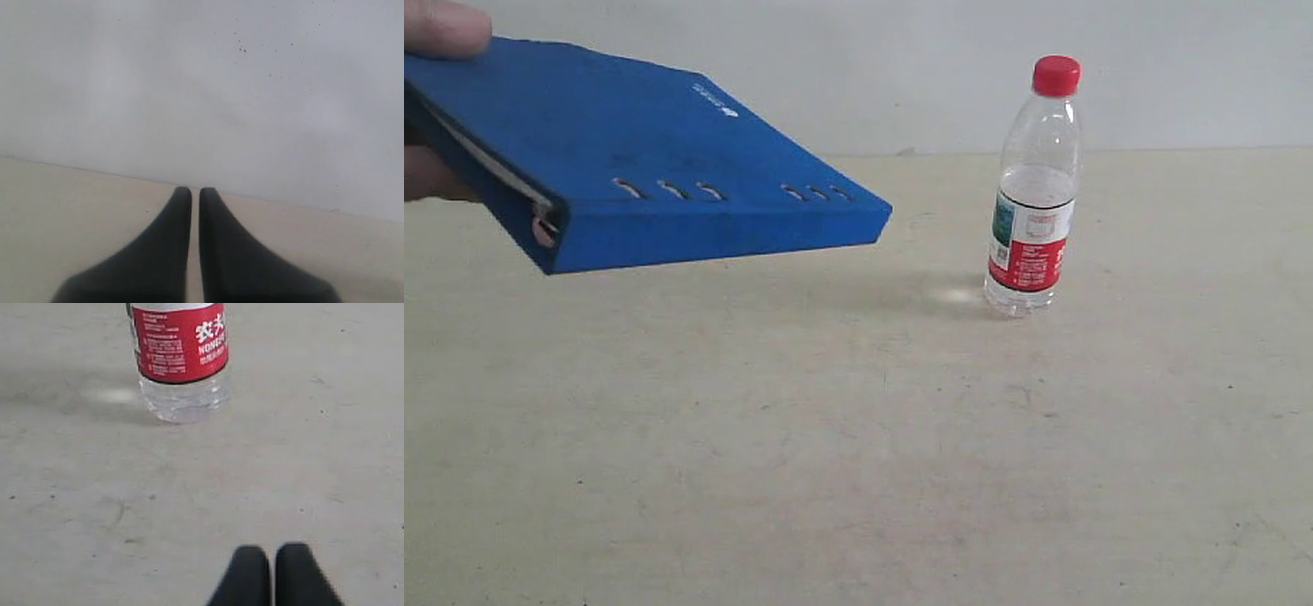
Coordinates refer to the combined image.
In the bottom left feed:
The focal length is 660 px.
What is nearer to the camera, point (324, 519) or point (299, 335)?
point (324, 519)

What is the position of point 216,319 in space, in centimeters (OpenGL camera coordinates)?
(0.9, 8.4, -40.7)

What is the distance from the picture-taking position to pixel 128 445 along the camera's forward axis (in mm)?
446

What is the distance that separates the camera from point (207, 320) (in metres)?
0.399

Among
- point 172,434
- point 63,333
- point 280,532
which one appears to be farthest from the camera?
point 63,333

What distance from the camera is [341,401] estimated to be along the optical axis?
0.457 m

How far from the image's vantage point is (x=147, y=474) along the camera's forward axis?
41.9 centimetres

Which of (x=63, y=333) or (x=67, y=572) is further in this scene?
(x=63, y=333)

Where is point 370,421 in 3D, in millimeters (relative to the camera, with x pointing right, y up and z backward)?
(113, 22, -434)

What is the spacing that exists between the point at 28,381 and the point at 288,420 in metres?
0.208

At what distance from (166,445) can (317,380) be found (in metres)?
0.125

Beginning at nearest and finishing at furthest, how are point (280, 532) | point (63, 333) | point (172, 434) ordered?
point (280, 532) → point (172, 434) → point (63, 333)

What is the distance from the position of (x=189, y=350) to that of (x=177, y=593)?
0.148 m

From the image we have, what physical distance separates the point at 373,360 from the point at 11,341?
11.96 inches

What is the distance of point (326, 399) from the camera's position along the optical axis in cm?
46.0

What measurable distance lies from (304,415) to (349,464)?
6.1 cm

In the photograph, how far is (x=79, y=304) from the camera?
24.52 inches

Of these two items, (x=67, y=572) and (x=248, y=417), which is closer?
(x=67, y=572)

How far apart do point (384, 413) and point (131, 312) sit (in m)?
0.180

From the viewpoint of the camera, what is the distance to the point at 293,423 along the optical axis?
0.444 meters

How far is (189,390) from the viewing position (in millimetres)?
429

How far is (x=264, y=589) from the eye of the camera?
9.9cm

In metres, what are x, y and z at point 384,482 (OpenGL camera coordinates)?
(0.108, -0.017, -0.386)
